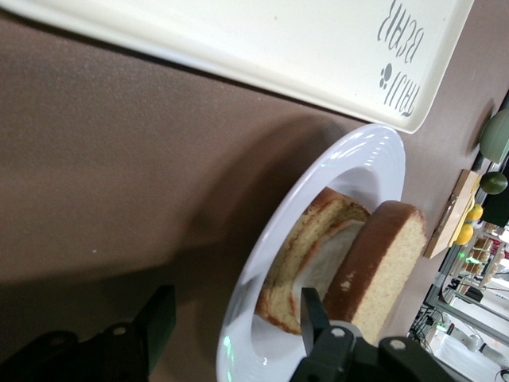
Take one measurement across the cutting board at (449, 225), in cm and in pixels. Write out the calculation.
Physical span ≈ 23.8 cm
Edge pixels: (436, 254), (475, 172)
Apparent span = √((475 - 436)² + (254 - 172)²) = 91 px
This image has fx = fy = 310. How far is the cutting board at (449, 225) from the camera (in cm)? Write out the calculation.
Depth = focal length · physical span / apparent span = 310 · 23.8 / 91 = 81.1 cm
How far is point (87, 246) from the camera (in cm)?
11.7
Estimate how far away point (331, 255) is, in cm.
20.9
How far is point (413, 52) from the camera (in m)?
0.27
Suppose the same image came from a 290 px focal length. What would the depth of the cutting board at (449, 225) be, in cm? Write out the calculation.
Depth = focal length · physical span / apparent span = 290 · 23.8 / 91 = 75.8 cm
